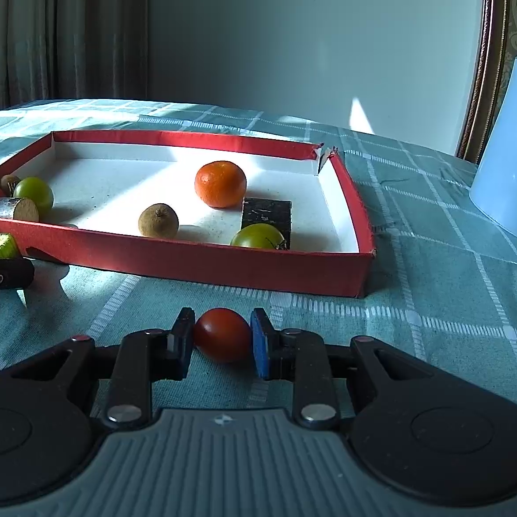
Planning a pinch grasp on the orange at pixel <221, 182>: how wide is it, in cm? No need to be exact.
~4 centimeters
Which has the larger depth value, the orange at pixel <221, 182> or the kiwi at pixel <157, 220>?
The orange
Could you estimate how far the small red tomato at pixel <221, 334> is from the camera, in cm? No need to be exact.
~13 centimeters
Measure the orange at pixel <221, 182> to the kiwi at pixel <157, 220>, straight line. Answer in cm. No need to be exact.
~7 centimeters
